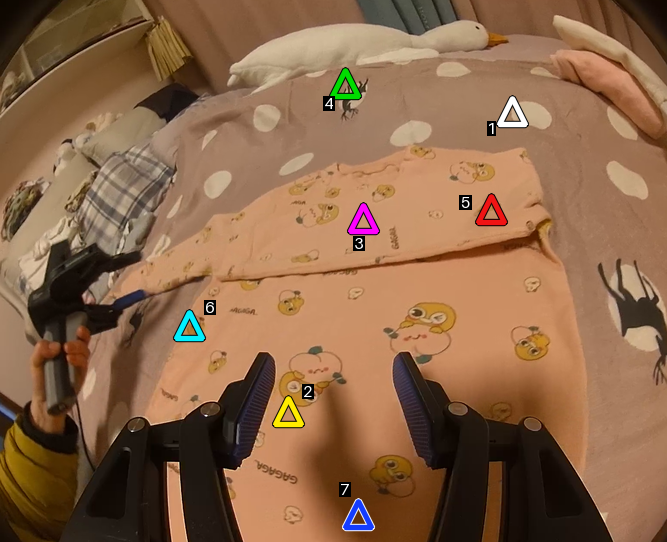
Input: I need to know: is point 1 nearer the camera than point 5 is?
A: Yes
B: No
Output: B
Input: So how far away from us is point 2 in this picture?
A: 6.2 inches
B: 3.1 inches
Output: A
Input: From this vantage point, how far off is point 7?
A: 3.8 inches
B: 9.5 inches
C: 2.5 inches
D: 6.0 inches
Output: A
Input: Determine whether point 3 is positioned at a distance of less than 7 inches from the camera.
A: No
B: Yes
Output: A
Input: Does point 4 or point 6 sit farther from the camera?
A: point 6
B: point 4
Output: B
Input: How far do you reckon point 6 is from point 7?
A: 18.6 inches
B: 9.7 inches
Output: B
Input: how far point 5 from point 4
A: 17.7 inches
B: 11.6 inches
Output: A
